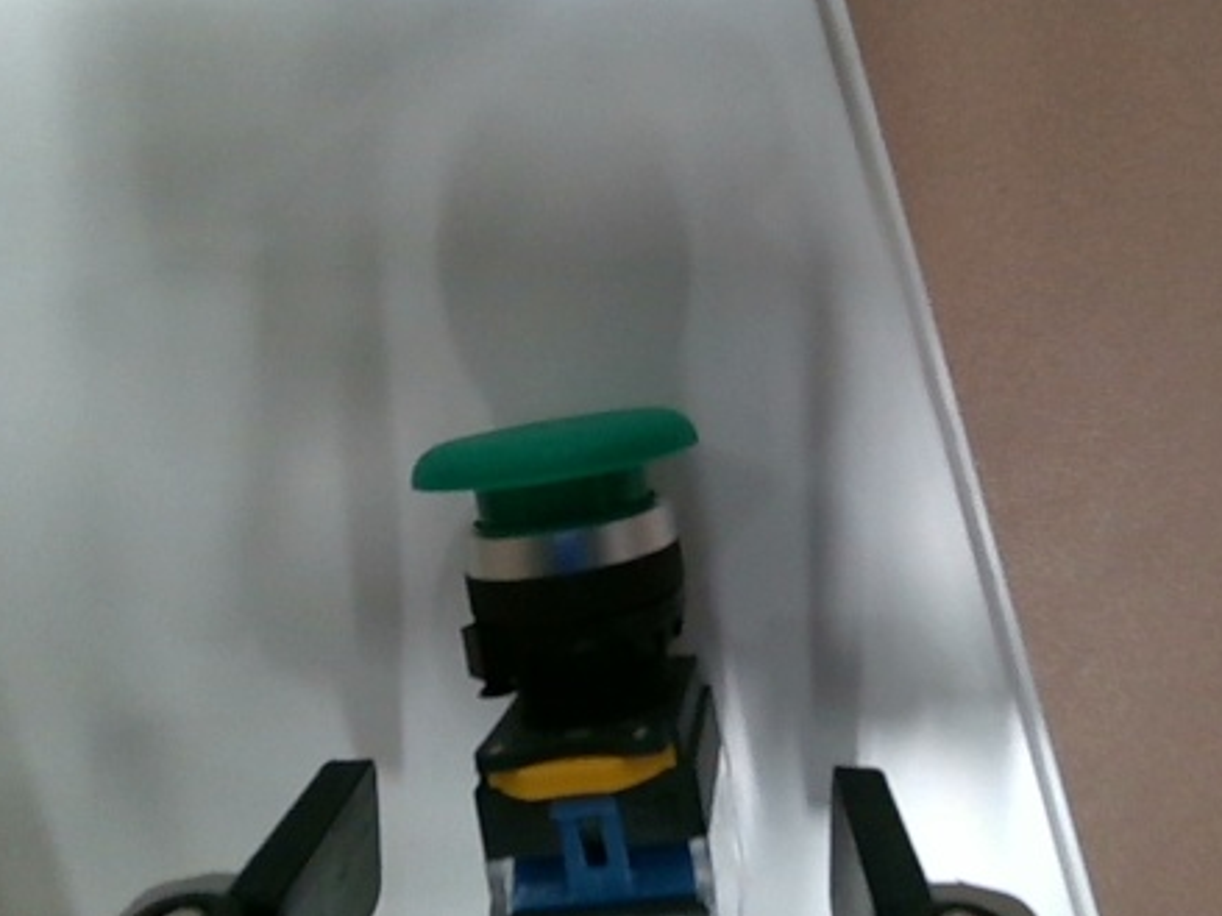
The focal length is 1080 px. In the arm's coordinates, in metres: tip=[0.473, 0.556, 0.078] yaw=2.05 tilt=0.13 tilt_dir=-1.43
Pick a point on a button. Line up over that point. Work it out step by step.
Button: pixel (572, 686)
Where the gripper would land: (612, 817)
Error right in the picture ≈ 0.000 m
Error up in the picture ≈ 0.027 m
Picture right, in the arm's axes = (cos(yaw), sin(yaw)) = (cos(2.05), sin(2.05)) = (-0.461, 0.887)
Picture up, in the arm's axes = (-sin(yaw), cos(yaw)) = (-0.887, -0.461)
Move = error right · picture right + error up · picture up = 0.000 · (-0.461, 0.887) + 0.027 · (-0.887, -0.461) = (-0.024, -0.012) m
New position = tip + move = (0.473, 0.556) + (-0.024, -0.012) = (0.449, 0.544) m
Distance to move = √((-0.024)² + (-0.012)²) = 0.027 m
Already lined up (within 0.02 m)? 0.027 ≥ 0.02, so no
